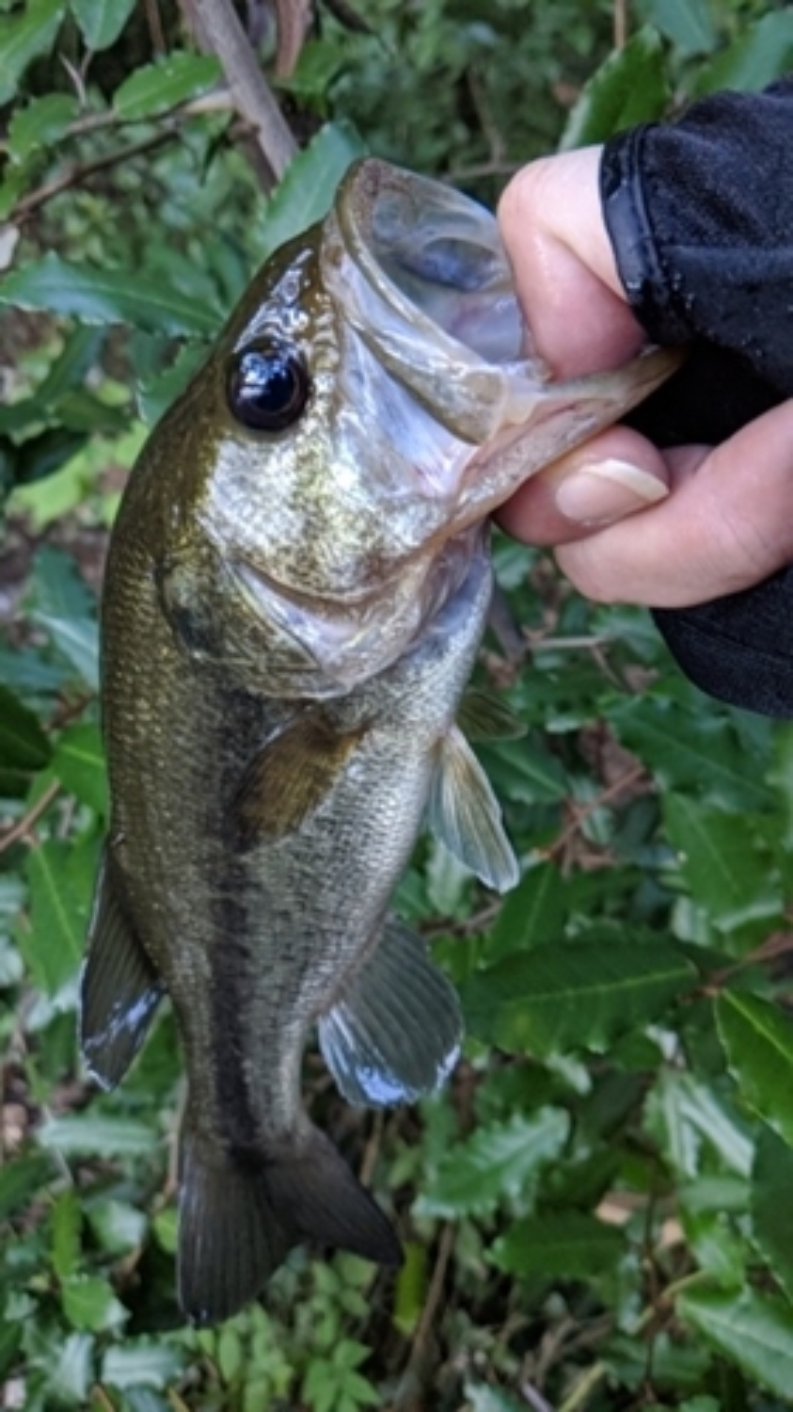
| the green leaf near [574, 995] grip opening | 2 centimeters. |
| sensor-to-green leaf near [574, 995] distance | 41 centimeters. |
